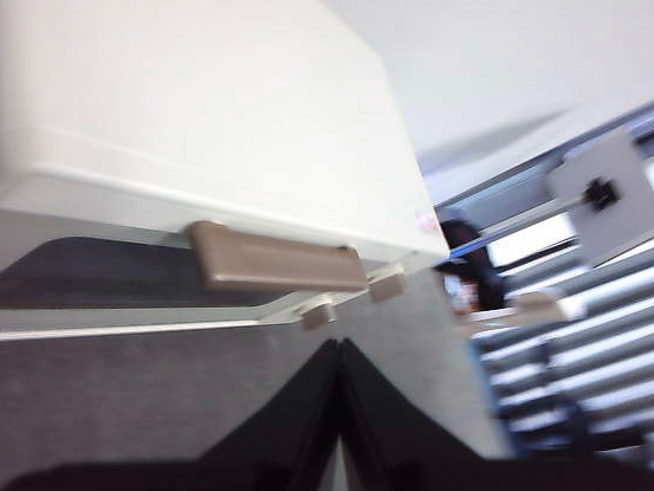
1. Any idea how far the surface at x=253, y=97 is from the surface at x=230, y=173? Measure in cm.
Looks like 6.3 centimeters.
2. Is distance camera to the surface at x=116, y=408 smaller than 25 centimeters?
No
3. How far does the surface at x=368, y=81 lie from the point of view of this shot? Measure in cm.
It's about 46.1 centimeters away.
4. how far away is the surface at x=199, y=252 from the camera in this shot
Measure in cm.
22.5 centimeters, roughly.
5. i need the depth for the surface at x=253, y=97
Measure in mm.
Around 276 millimeters.
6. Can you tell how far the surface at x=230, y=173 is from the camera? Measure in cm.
It's roughly 23.1 centimeters from the lens.
